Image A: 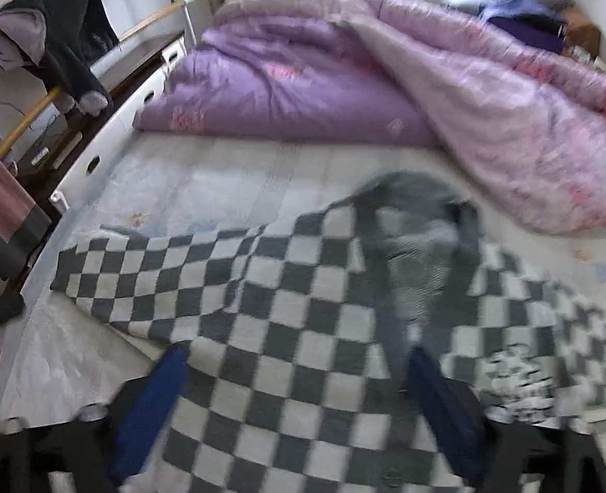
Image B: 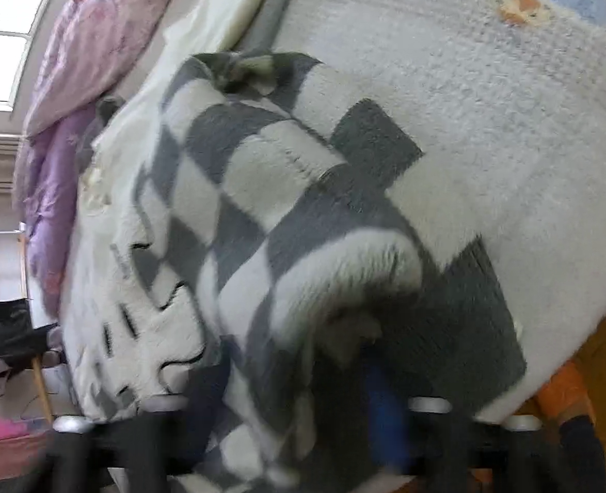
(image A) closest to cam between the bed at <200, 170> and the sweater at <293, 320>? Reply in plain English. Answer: Of the sweater at <293, 320> and the bed at <200, 170>, the one nearer the lens is the sweater.
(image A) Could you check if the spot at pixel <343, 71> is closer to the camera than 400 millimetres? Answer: No
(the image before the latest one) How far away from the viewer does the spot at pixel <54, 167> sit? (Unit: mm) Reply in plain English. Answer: The spot at pixel <54, 167> sits 1090 millimetres from the camera.
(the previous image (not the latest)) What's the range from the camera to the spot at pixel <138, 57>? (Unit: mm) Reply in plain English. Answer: From the lens, the spot at pixel <138, 57> is about 1565 millimetres away.
